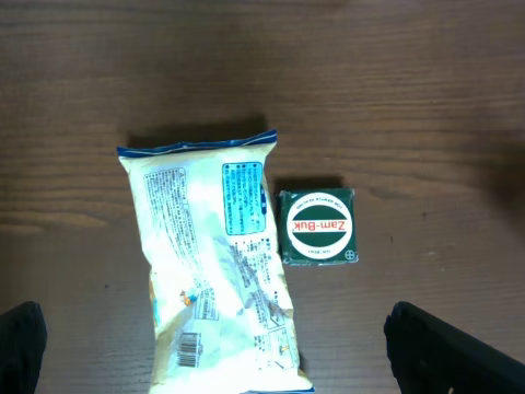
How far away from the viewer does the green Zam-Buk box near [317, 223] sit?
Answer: Roughly 11.7 inches.
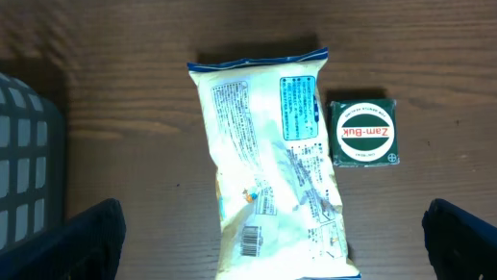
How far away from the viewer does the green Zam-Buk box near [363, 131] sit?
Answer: Roughly 11.7 inches.
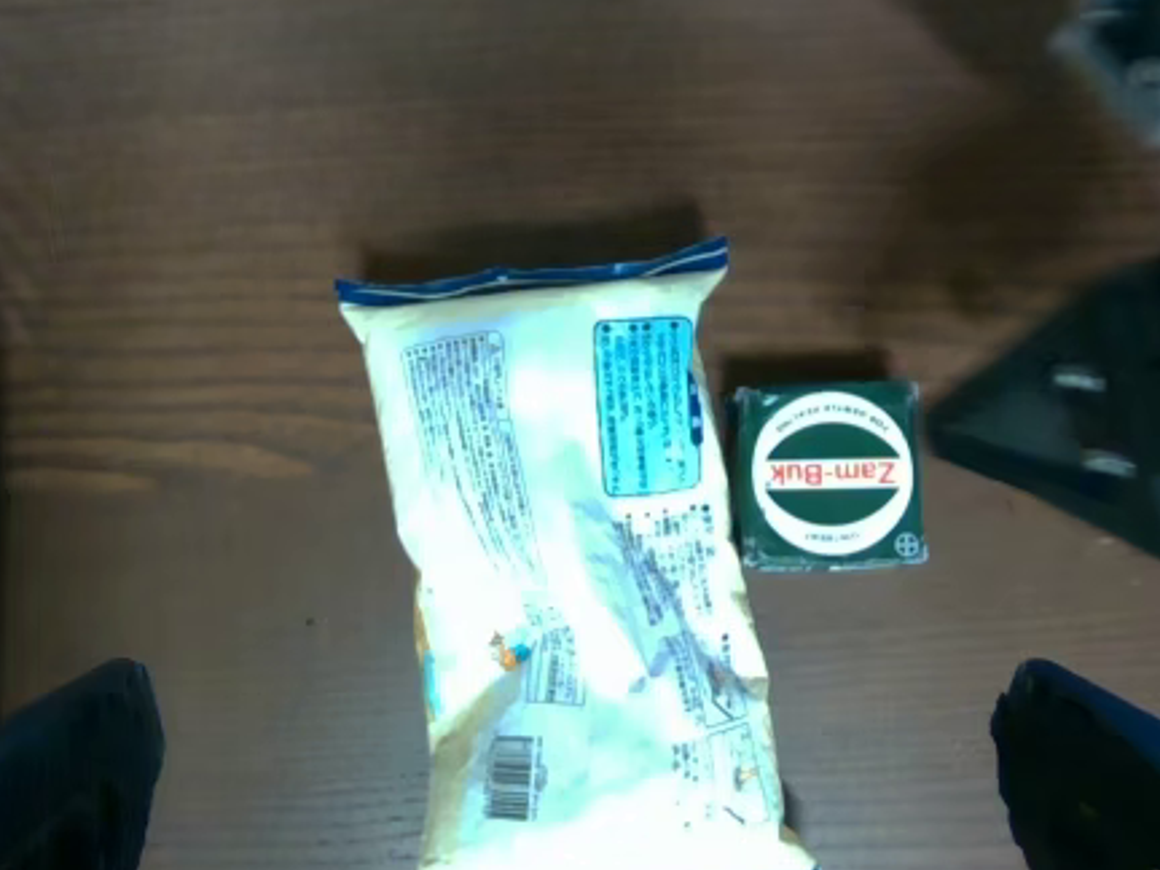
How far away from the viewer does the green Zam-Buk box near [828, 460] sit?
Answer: Roughly 11.7 inches.
